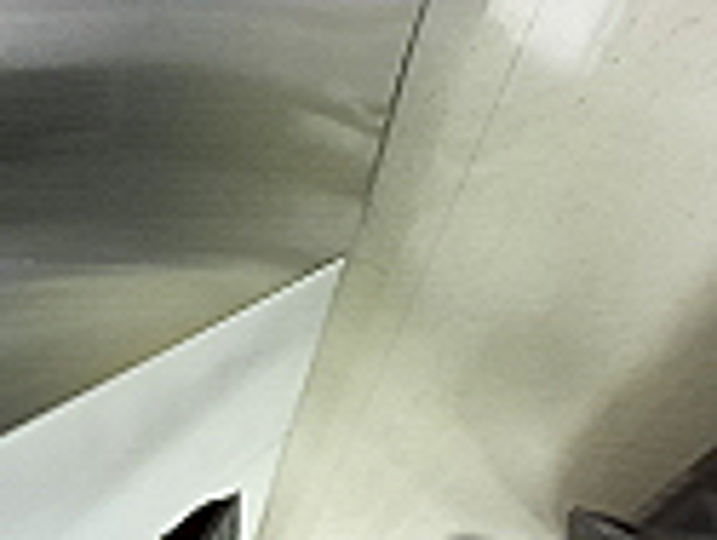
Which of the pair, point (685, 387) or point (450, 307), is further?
point (450, 307)

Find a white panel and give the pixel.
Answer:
(129,445)

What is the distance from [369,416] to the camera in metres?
1.092

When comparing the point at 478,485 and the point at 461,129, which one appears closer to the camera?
the point at 461,129

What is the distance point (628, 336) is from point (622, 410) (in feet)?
0.382

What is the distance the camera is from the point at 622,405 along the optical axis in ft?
2.465

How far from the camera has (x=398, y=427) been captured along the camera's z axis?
1046 mm

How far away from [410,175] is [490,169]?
13.1 centimetres

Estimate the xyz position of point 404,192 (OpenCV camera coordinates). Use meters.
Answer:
(0.072, -0.124, 0.838)

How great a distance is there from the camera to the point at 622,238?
682mm

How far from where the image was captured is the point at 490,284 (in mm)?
806

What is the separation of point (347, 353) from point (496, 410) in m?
0.322

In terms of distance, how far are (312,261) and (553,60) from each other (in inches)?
15.30

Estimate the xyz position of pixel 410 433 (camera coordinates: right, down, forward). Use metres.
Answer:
(0.100, 0.322, 1.030)

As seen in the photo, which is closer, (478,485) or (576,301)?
(576,301)

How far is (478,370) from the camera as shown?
873 mm

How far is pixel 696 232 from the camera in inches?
24.84

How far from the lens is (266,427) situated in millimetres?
1012
